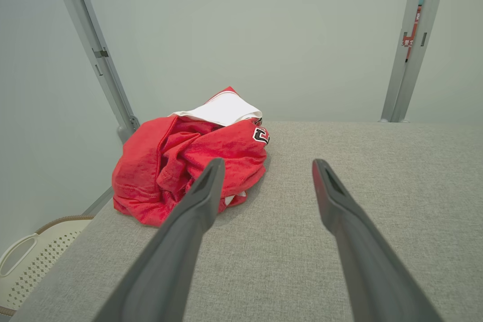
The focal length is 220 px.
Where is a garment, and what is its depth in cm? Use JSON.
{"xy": [188, 161], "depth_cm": 25.3}
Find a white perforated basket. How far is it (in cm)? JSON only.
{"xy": [22, 263], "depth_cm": 48.9}
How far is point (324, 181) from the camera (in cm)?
9.1
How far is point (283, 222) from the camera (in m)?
0.246
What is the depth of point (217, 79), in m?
0.748
